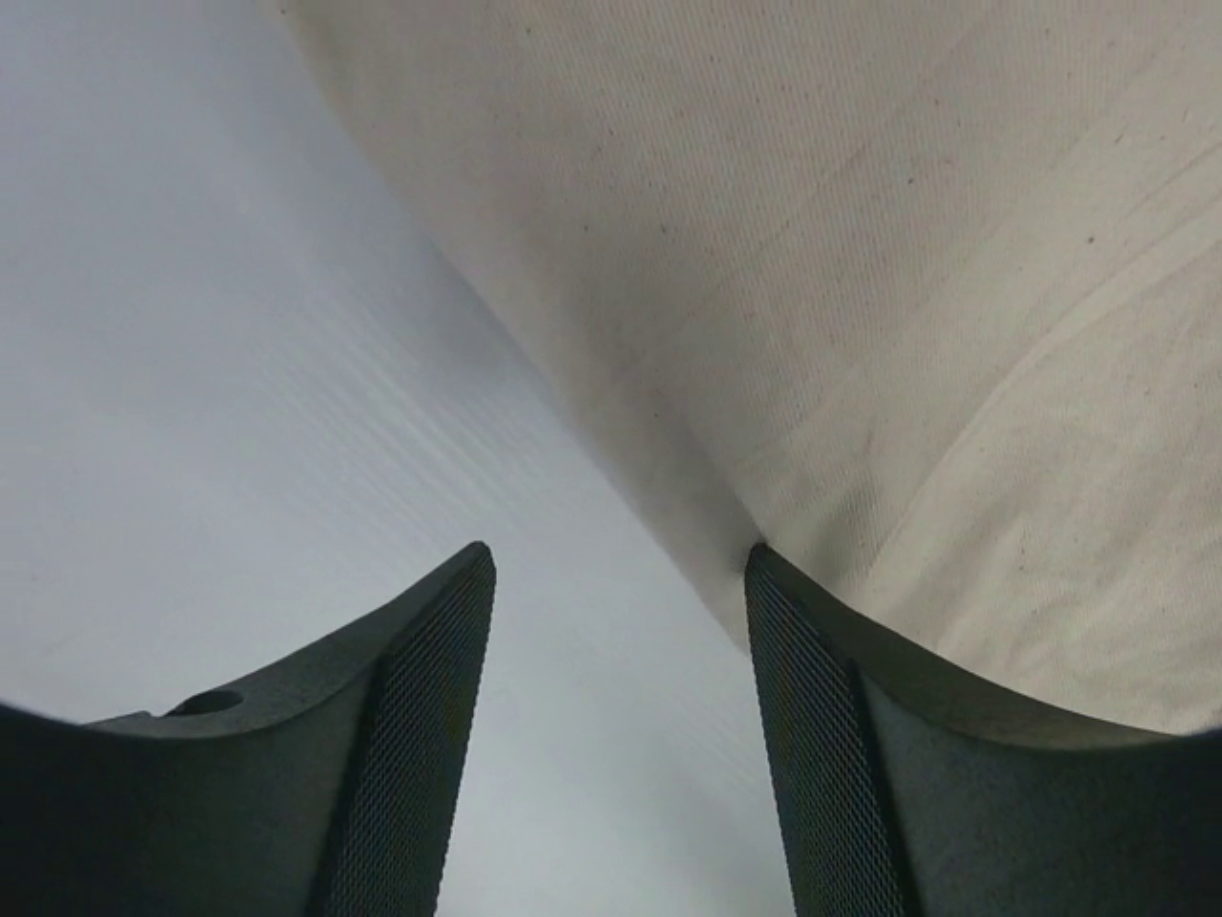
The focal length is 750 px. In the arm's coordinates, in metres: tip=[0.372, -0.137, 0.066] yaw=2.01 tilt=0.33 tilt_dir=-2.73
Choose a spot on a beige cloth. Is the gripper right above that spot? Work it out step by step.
Beige cloth: at (778, 195)
Going straight down, the gripper lands at: (617, 440)
Offset right in the image ≈ 0.032 m
Offset up in the image ≈ 0.065 m
Image right, in the arm's axes = (cos(yaw), sin(yaw)) = (cos(2.01), sin(2.01)) = (-0.425, 0.905)
Image up, in the arm's axes = (-sin(yaw), cos(yaw)) = (-0.905, -0.425)
Move = offset right * image right + offset up * image up = 0.032 * (-0.425, 0.905) + 0.065 * (-0.905, -0.425) = (-0.072, 0.001) m
New position = tip + move = (0.372, -0.137) + (-0.072, 0.001) = (0.300, -0.136) m
Length of the move = sqrt((-0.072)^2 + 0.001^2) = 0.072 m
Lined up (within 0.02 m)? 0.072 >= 0.02, so no
